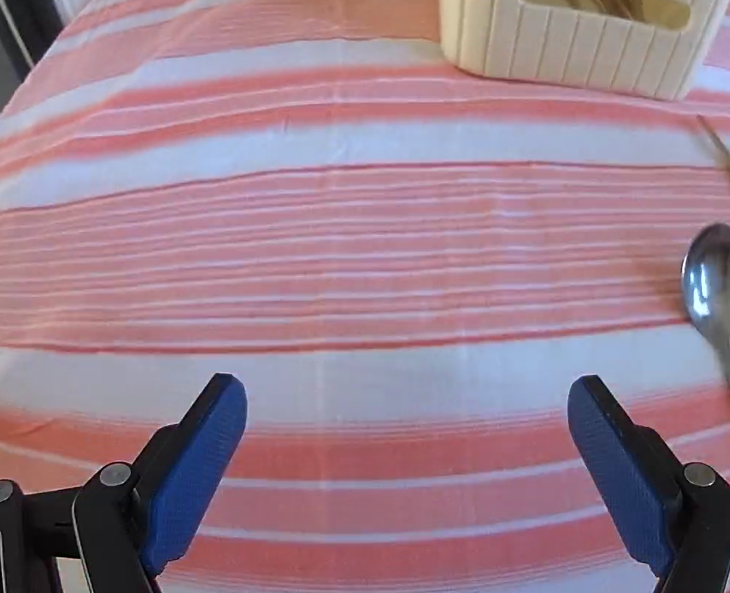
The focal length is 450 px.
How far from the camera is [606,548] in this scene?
0.365 feet

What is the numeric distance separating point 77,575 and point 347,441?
0.115m

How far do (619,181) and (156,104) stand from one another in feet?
0.807

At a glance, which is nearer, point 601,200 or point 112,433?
point 112,433

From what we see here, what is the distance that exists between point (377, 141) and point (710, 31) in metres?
0.192

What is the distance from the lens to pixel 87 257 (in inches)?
7.01

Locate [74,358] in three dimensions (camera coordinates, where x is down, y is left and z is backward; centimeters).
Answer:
(2.7, 11.7, -15.5)

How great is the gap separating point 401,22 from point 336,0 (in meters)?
0.058

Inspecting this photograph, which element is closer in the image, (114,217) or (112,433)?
(112,433)

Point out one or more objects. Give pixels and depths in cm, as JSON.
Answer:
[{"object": "steel spoon", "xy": [720, 322], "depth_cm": 13.6}, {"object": "striped cloth", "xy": [261, 249], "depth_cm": 17.3}]

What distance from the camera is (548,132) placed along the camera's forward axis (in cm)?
19.2

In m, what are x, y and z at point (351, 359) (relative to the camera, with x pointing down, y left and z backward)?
(0.021, 0.005, -0.149)

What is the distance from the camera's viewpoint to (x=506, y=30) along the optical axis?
0.188 m

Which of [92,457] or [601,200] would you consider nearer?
[92,457]

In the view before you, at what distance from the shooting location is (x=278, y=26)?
0.822 ft

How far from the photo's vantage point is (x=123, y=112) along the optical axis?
0.223m

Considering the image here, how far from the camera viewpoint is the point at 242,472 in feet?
0.438

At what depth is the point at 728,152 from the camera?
180 mm
